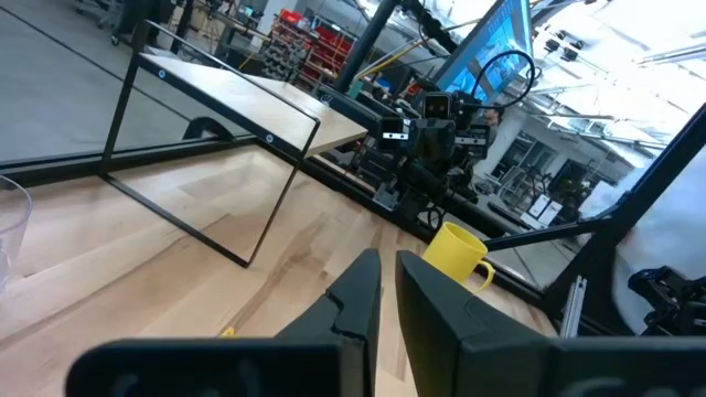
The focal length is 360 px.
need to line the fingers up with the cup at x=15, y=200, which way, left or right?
left

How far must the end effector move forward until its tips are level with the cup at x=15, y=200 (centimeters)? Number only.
17.7

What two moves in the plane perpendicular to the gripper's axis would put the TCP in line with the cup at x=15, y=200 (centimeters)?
left 29.1; down 4.3

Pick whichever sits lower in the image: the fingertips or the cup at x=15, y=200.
the fingertips

